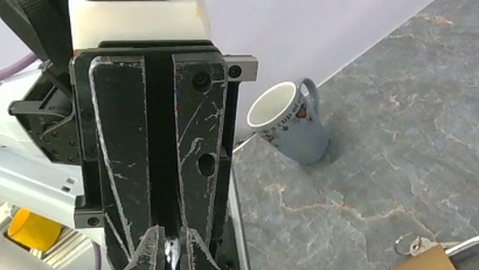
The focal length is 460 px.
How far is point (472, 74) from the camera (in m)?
0.459
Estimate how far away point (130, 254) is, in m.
0.181
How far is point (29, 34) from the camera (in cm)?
26.6
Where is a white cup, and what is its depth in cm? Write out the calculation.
Location: (290, 124)
Opposite edges: (277, 85), (296, 162)
Span in pixels = √((296 - 277)² + (162 - 85)²) = 79 px
Actual span ≈ 9.5 cm
Distance = focal length · actual span / span in pixels = 460 · 9.5 / 79 = 55.3 cm
